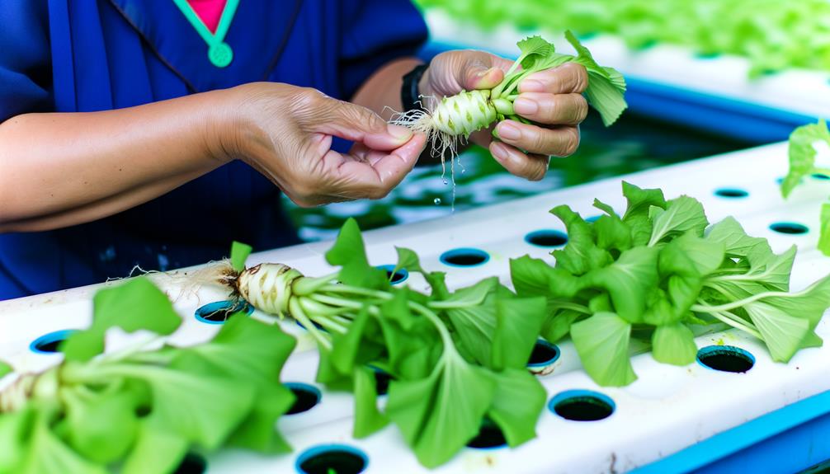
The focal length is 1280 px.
Tell me the distance from the viewpoint to the black wristwatch at pixel [412, 88].
(1) 117.1 cm
(2) 25.9 cm
(3) 249.1 cm
(4) 55.0 cm
Answer:
1
